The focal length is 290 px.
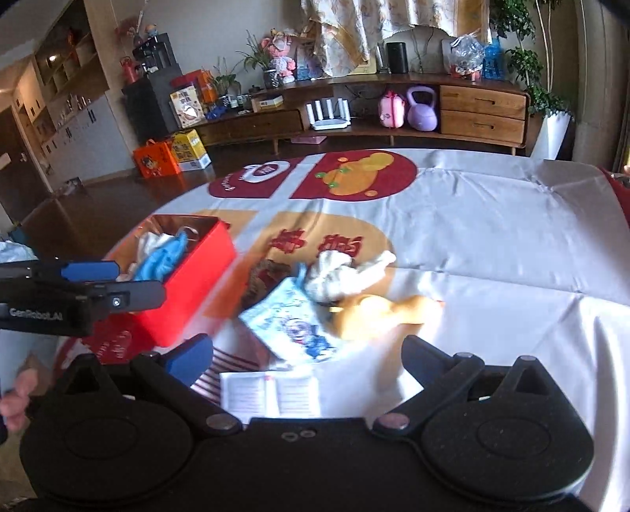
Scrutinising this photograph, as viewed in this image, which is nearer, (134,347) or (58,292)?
(58,292)

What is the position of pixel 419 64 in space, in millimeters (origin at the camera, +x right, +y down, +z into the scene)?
(703, -1303, 1440)

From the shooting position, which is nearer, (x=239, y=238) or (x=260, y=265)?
(x=260, y=265)

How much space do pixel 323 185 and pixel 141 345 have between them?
0.41 m

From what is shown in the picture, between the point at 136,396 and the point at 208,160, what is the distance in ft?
7.79

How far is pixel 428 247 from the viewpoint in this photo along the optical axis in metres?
0.36

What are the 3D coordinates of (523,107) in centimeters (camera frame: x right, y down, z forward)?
(115.6, -86.8, 107.7)

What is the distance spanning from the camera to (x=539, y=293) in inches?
10.31

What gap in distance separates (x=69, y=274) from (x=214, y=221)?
234mm

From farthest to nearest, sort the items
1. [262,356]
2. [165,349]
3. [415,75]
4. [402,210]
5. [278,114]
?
[278,114] > [415,75] > [402,210] > [165,349] > [262,356]

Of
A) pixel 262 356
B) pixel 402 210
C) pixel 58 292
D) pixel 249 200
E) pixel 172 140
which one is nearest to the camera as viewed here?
pixel 58 292

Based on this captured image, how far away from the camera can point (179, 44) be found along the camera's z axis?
1771mm

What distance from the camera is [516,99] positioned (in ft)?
3.51

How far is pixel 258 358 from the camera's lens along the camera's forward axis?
0.914 feet

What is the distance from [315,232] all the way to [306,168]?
0.749 ft

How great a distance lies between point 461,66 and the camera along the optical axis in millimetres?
1178

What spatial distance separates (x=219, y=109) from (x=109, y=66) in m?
1.42

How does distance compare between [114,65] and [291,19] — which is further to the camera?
[114,65]

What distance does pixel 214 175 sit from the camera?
1.96 metres

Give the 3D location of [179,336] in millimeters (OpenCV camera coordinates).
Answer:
(-161, 84, 336)

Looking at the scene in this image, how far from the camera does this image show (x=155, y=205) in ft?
6.13

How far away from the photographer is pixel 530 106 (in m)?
1.05

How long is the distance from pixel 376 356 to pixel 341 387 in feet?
0.15
